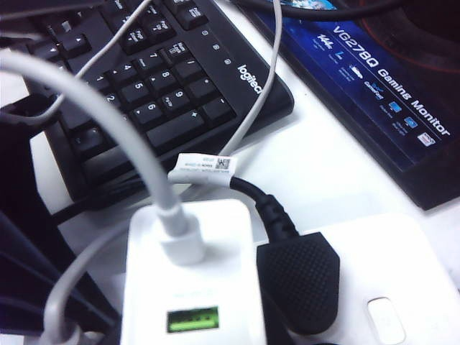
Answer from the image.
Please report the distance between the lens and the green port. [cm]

That's 8.1 centimetres.

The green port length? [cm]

around 1.3 centimetres

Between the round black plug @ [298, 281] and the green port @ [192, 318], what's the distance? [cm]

It's about 5.8 centimetres.

